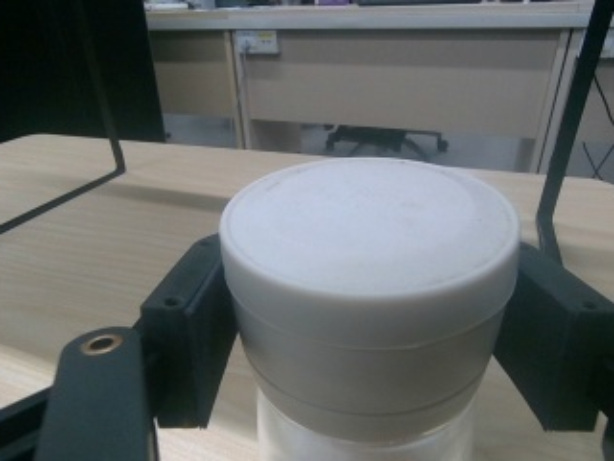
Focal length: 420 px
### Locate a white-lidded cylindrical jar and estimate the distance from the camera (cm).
(369, 289), 6.0 cm

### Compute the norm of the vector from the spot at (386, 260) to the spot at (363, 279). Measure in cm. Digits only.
0.6

